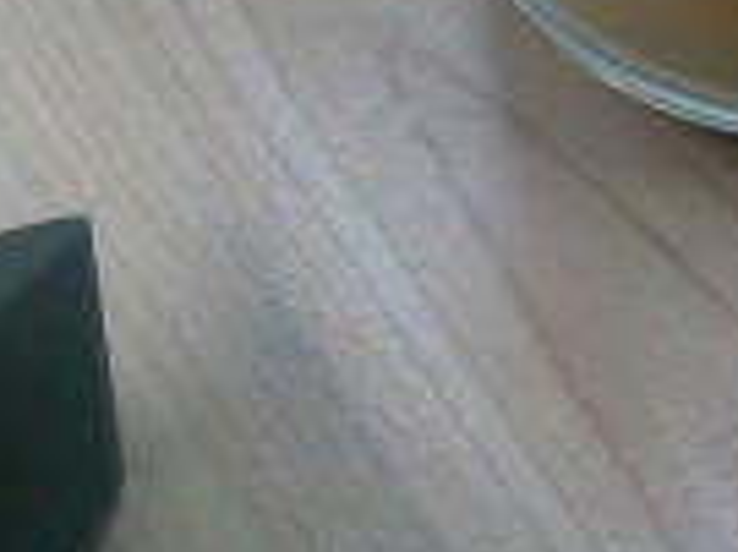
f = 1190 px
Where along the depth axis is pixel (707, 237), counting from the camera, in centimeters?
Pixel (707, 237) sits about 12.0 cm away.
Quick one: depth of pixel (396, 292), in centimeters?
12.2 cm or so.
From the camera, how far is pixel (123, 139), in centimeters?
Somewhere near 13.3 cm.
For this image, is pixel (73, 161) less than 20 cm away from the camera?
yes
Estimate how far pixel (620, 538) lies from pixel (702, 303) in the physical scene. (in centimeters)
I get 2.5 cm.
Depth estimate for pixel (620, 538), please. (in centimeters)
Looks like 11.0 cm.
